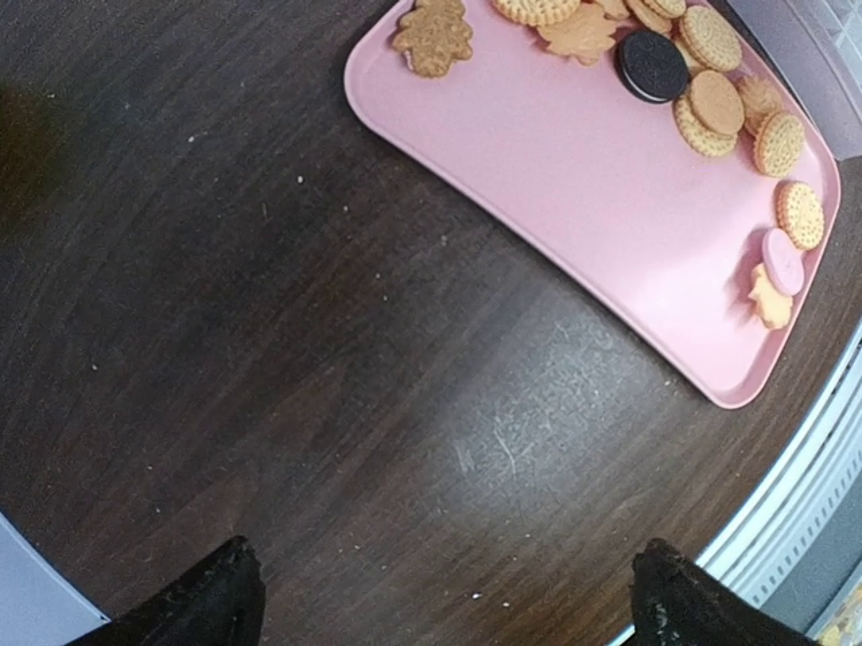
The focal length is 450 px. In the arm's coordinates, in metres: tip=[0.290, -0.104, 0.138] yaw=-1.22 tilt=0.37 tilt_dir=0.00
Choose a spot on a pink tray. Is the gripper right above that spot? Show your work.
Pink tray: pixel (585, 167)
Going straight down, the gripper lands at: (413, 422)
Offset right in the picture ≈ 0.090 m
Offset up in the picture ≈ 0.131 m
Picture right, in the arm's axes = (cos(yaw), sin(yaw)) = (cos(-1.22), sin(-1.22)) = (0.344, -0.939)
Picture up, in the arm's axes = (-sin(yaw), cos(yaw)) = (0.939, 0.344)
Move = offset right · picture right + offset up · picture up = 0.090 · (0.344, -0.939) + 0.131 · (0.939, 0.344) = (0.154, -0.039) m
Target = tip + move = (0.290, -0.104) + (0.154, -0.039) = (0.444, -0.143) m
Length of the move = √(0.154² + (-0.039)²) = 0.159 m
Lined up (within 0.02 m)? 0.159 ≥ 0.02, so no
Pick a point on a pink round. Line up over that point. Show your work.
Pink round: pixel (783, 259)
Going straight down, the gripper lands at: (413, 422)
Offset right in the picture ≈ 0.233 m
Offset up in the picture ≈ 0.092 m
Picture right, in the arm's axes = (cos(yaw), sin(yaw)) = (cos(-1.22), sin(-1.22)) = (0.344, -0.939)
Picture up, in the arm's axes = (-sin(yaw), cos(yaw)) = (0.939, 0.344)
Move = offset right · picture right + offset up · picture up = 0.233 · (0.344, -0.939) + 0.092 · (0.939, 0.344) = (0.167, -0.187) m
Target = tip + move = (0.290, -0.104) + (0.167, -0.187) = (0.457, -0.291) m
Length of the move = √(0.167² + (-0.187)²) = 0.251 m
Lined up before moving (within 0.02 m)? 0.251 ≥ 0.02, so no
